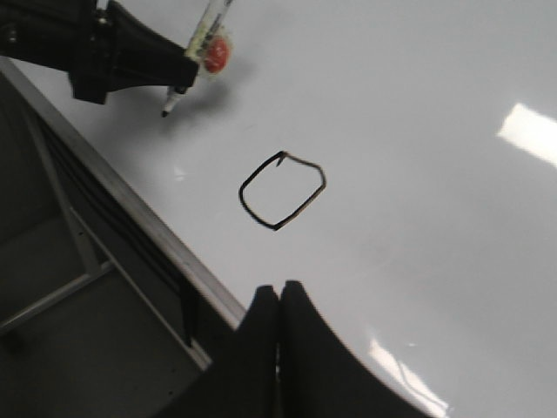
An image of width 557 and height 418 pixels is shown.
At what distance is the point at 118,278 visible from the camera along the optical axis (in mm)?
1206

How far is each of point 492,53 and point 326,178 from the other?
0.156 m

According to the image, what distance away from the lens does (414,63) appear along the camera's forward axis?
0.347m

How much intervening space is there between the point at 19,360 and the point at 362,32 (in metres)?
1.168

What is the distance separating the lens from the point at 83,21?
0.923 feet

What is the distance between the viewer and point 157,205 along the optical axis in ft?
1.382

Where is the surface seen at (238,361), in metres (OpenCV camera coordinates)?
(-0.008, 0.029, 0.077)

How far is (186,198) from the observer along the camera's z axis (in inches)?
16.26

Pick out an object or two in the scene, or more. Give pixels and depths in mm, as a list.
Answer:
- grey edge rail (131, 205): 429 mm

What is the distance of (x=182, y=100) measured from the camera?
43.8 centimetres

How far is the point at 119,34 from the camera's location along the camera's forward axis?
0.961 feet

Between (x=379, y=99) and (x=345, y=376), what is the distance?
313mm

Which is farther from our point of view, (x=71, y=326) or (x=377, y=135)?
(x=71, y=326)

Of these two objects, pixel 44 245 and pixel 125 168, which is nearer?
pixel 125 168

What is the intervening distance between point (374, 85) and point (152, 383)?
3.225ft

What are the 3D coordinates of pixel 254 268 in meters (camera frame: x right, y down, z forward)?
(-0.024, 0.060, 0.374)

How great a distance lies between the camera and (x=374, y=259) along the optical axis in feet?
1.100

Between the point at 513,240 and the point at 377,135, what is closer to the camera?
the point at 513,240
